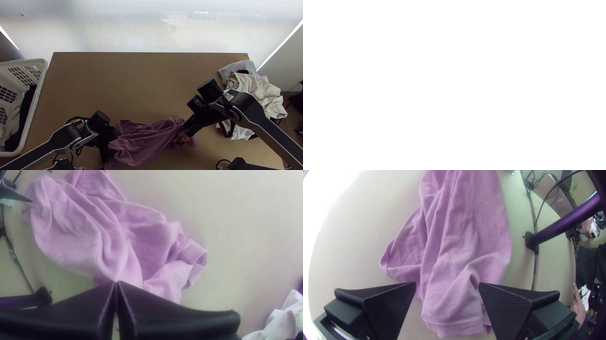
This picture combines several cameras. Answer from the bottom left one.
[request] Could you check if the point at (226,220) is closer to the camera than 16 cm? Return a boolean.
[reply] false
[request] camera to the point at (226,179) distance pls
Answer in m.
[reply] 0.292 m
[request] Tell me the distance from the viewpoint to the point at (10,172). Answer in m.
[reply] 0.404 m
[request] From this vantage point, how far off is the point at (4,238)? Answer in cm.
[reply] 37.8 cm
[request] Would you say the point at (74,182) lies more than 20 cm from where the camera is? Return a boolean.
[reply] true
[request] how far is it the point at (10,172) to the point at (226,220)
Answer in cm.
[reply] 65.4 cm
